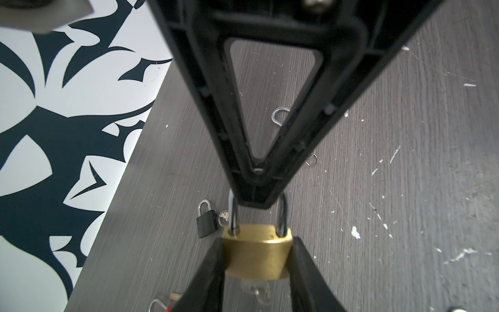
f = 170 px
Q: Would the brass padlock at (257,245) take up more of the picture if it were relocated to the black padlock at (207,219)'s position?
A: no
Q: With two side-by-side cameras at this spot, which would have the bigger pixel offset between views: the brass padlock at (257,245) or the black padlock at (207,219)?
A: the brass padlock
